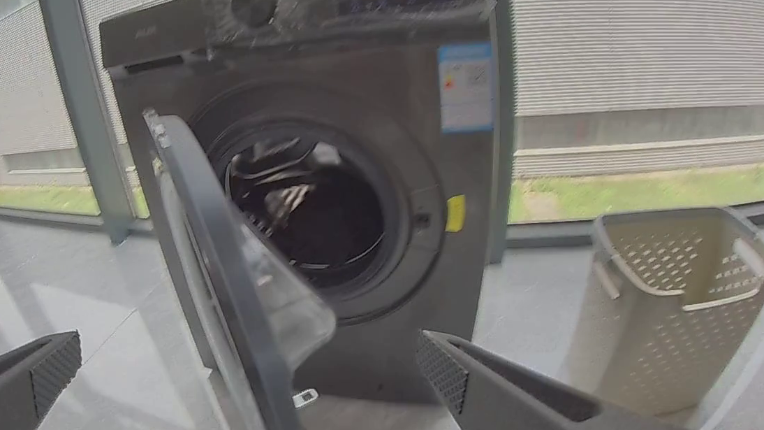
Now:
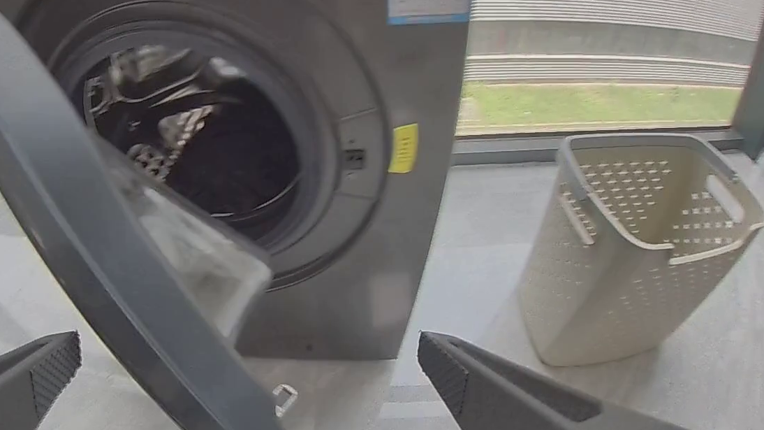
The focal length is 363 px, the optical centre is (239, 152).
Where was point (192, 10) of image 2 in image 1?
[319, 120]
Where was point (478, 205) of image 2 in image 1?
[538, 283]
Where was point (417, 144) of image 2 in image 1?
[464, 210]
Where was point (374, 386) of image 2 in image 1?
[435, 427]
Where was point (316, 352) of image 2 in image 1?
[384, 394]
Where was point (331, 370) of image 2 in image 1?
[395, 413]
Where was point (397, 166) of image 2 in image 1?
[451, 226]
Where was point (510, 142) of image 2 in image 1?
[570, 226]
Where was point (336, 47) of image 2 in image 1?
[408, 146]
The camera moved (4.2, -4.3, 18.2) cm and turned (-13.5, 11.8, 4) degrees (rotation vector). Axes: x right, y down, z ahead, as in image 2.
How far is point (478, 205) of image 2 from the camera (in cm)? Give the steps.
Match in image 1: (538, 283)
Lens distortion: too large to triangulate
Depth by eye ≈ 84.0 cm
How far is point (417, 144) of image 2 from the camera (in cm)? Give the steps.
Match in image 1: (464, 210)
Lens distortion: too large to triangulate
Depth by eye ≈ 32.2 cm
